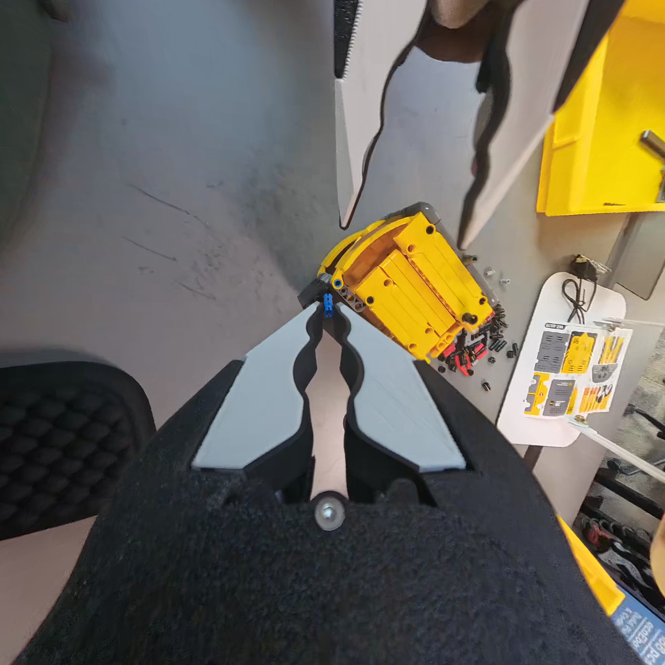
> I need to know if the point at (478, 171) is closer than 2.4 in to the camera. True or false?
false
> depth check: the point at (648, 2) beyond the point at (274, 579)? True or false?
true
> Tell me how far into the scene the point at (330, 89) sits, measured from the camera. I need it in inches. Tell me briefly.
Estimated at 9.0 in.
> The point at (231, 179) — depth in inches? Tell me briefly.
About 8.7 in.
